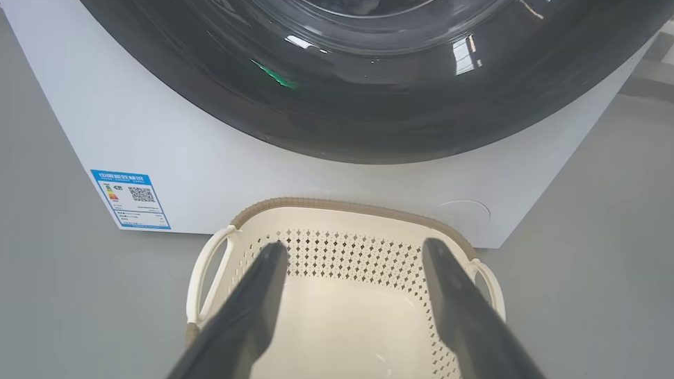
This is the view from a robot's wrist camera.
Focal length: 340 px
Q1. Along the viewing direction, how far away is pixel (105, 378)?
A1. Pixel (105, 378) appears at a camera distance of 365 millimetres.

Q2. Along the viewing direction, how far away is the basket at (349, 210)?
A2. The basket at (349, 210) appears at a camera distance of 410 millimetres.

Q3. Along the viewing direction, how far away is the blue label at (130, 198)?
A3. The blue label at (130, 198) appears at a camera distance of 440 millimetres.

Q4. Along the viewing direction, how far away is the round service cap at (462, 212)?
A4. The round service cap at (462, 212) appears at a camera distance of 466 millimetres.

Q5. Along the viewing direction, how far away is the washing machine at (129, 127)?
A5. The washing machine at (129, 127) appears at a camera distance of 362 millimetres.

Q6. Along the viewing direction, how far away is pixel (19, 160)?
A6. Pixel (19, 160) appears at a camera distance of 560 millimetres.

